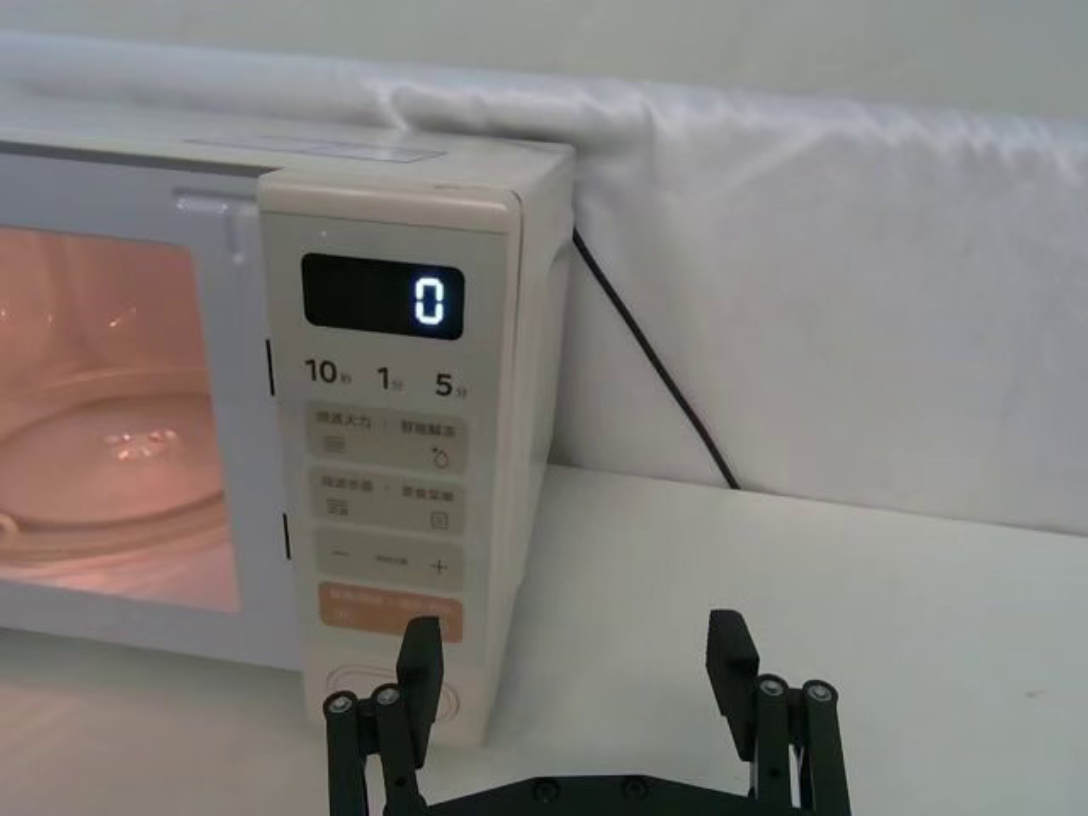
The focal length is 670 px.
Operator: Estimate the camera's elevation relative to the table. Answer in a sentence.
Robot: It's 290 mm up.
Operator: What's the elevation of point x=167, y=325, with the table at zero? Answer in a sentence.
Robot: It's 92 mm up.
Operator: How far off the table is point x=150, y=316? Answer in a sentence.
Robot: Its height is 97 mm.
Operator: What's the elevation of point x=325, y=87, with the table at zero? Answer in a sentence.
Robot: Its height is 280 mm.
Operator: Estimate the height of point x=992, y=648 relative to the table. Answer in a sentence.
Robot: Its height is 0 mm.
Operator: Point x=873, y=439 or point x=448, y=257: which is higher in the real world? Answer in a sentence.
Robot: Point x=448, y=257 is higher.
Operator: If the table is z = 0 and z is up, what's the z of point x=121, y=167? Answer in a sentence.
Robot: It's 257 mm up.
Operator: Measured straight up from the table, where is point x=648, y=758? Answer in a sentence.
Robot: It's 0 mm up.
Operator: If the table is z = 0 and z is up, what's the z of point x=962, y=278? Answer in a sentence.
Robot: Its height is 200 mm.
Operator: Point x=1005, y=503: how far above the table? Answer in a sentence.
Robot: It's 27 mm up.
